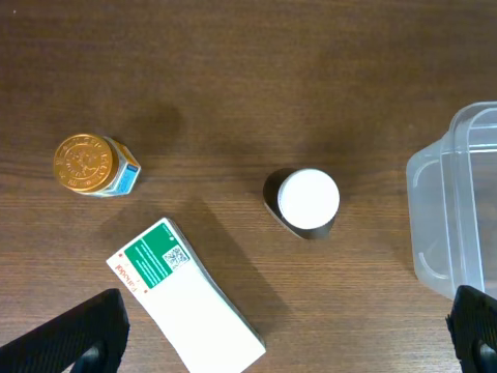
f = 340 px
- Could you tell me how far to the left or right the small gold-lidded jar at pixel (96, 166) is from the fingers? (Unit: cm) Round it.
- 13 cm left, roughly.
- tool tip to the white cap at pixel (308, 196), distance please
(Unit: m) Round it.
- 0.07 m, roughly.
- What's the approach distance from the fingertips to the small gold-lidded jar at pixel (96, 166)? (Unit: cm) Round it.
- Roughly 13 cm.
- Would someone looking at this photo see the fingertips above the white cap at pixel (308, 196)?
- No.
